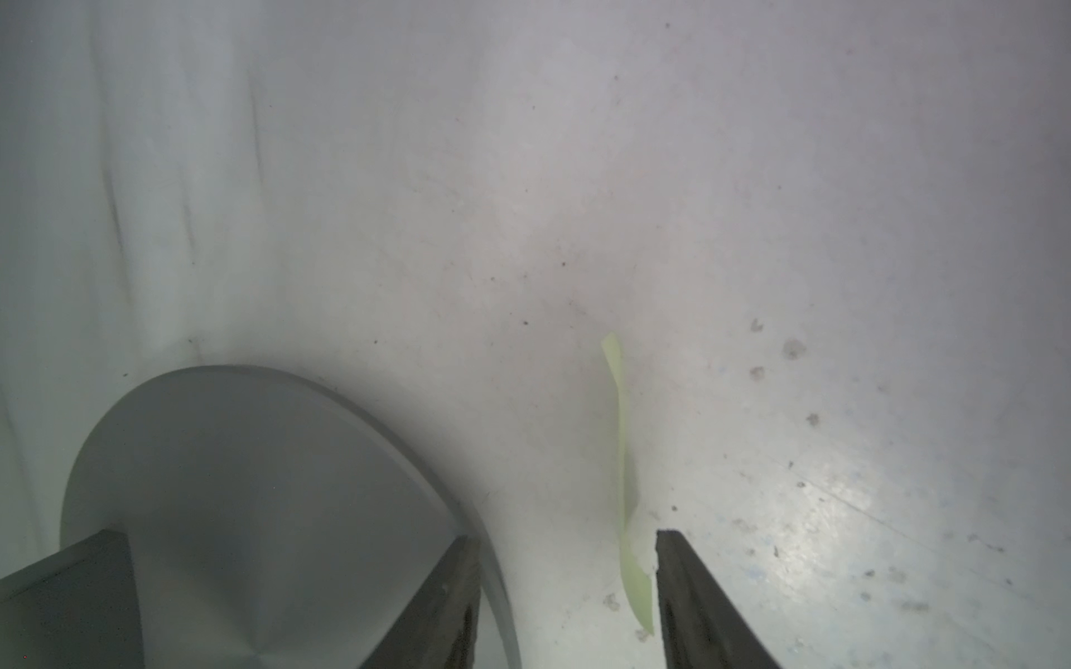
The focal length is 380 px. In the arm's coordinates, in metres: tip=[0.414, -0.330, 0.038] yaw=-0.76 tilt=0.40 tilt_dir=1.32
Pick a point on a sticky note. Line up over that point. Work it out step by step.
Sticky note: at (633, 579)
Spot straight below the gripper: (560, 497)
Error right in the image ≈ 0.022 m
Error up in the image ≈ -0.022 m
Image right, in the arm's axes = (cos(yaw), sin(yaw)) = (cos(-0.76), sin(-0.76)) = (0.725, -0.689)
Image up, in the arm's axes = (-sin(yaw), cos(yaw)) = (0.689, 0.725)
Move = error right × image right + error up × image up = 0.022 × (0.725, -0.689) + (-0.022) × (0.689, 0.725) = (0.001, -0.031) m
Target = tip + move = (0.414, -0.330) + (0.001, -0.031) = (0.415, -0.361) m
Distance to move = √(0.001² + (-0.031)²) = 0.031 m
Lined up before the move (within 0.02 m)? 0.031 ≥ 0.02, so no
